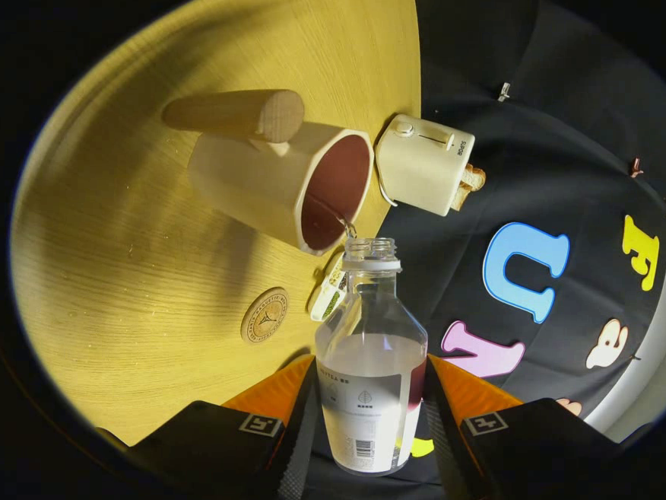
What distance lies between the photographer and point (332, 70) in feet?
0.715

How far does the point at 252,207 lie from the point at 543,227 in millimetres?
879

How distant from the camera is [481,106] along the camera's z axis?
0.726 meters

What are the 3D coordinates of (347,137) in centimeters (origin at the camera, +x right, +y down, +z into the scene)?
(0.5, -6.7, 11.7)

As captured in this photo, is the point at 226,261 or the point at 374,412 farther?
the point at 226,261

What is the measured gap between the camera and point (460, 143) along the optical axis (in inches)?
13.69

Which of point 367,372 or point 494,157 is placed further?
point 494,157

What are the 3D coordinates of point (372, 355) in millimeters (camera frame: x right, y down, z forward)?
(16, 54, 102)

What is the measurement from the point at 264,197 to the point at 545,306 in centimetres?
86.4

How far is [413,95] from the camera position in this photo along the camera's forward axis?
0.485 m

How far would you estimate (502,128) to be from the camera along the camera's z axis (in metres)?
0.696

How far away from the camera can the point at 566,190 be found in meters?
0.587

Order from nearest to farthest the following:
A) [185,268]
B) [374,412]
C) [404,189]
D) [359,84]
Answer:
[374,412] < [185,268] < [359,84] < [404,189]

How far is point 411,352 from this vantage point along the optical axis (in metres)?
0.104

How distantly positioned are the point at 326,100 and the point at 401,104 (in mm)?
297

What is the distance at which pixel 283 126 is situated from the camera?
0.240 feet

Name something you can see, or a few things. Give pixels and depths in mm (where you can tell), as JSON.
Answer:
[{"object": "cream cup", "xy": [286, 184], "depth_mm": 100}, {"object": "wooden table", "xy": [134, 260]}, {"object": "cream toaster", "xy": [425, 163], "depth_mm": 366}, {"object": "clear bottle", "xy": [369, 351]}, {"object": "round wooden coaster", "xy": [264, 315], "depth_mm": 303}]

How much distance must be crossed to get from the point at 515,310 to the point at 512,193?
0.448m
